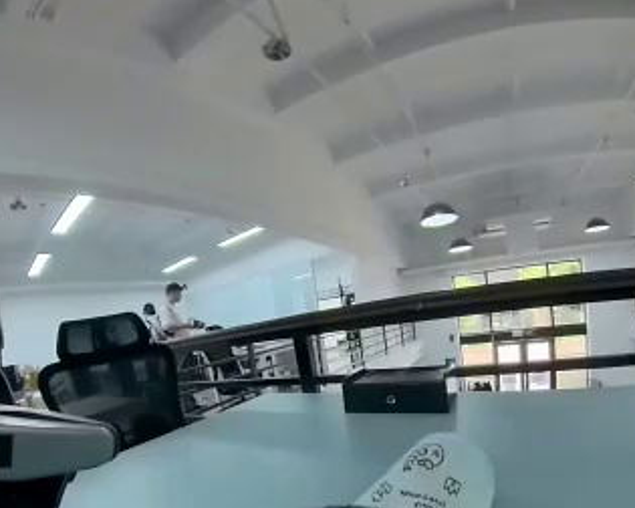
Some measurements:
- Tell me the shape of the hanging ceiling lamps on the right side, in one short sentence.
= They are shaped like shallow domes.
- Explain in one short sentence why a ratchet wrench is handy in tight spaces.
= It can keep turning a bolt with short back-and-forth swings, without being lifted off and reset.
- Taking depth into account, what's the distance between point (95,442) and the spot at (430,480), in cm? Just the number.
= 28.4
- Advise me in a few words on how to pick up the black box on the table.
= Grip opposite sides and keep it level
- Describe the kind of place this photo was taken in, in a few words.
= A bright, open office with a mezzanine
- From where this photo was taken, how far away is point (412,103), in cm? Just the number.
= 426.6
